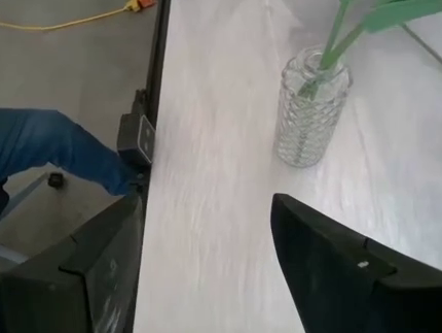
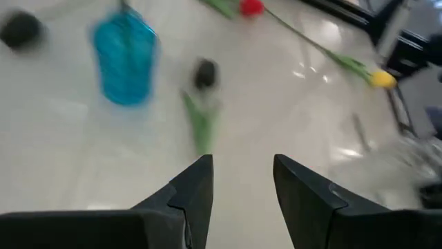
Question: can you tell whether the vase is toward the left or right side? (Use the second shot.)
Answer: left

